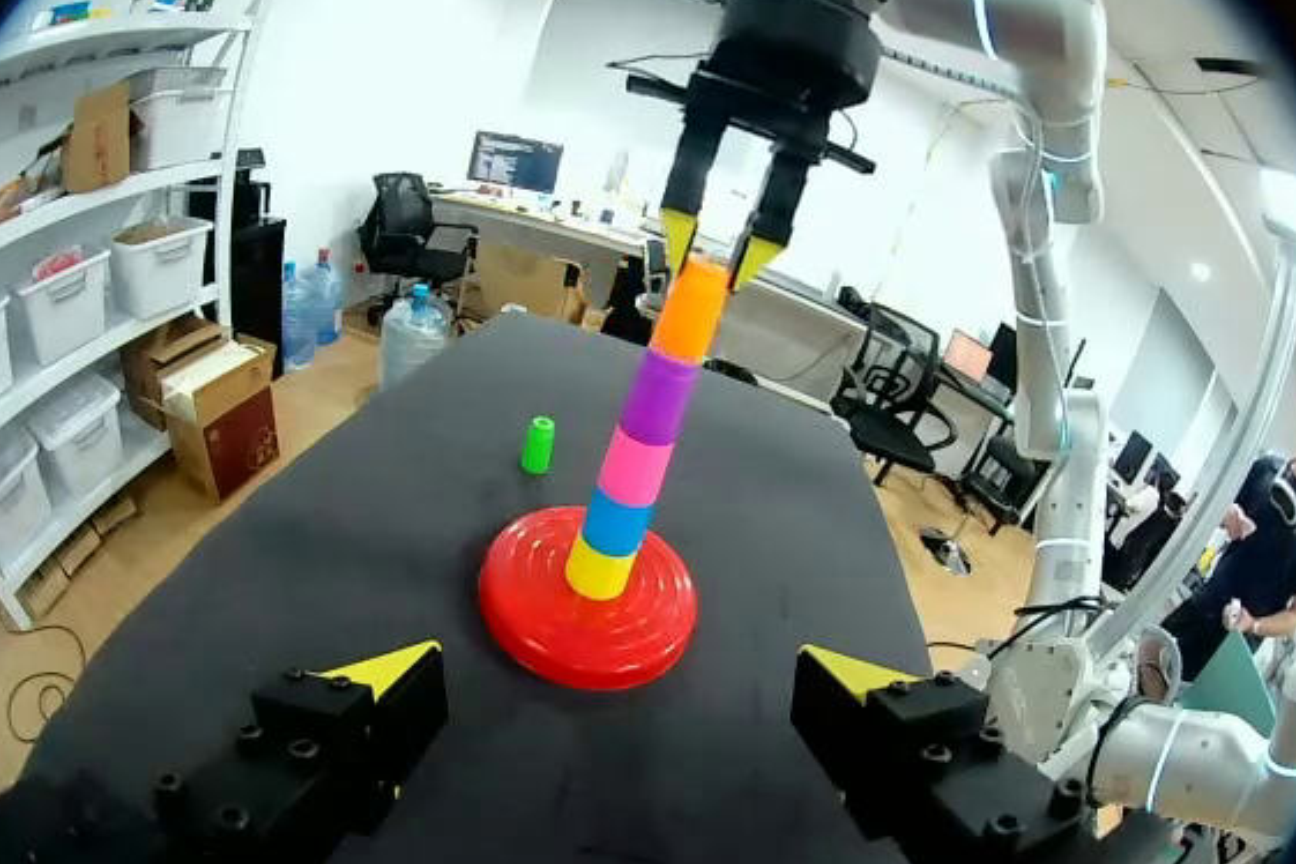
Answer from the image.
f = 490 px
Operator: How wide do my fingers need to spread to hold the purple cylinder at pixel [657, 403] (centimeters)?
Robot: approx. 3.3 cm
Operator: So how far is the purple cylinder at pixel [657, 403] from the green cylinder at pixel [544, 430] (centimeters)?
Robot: approx. 23.1 cm
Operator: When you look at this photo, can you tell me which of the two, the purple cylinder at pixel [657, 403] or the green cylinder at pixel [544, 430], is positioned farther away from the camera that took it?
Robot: the green cylinder
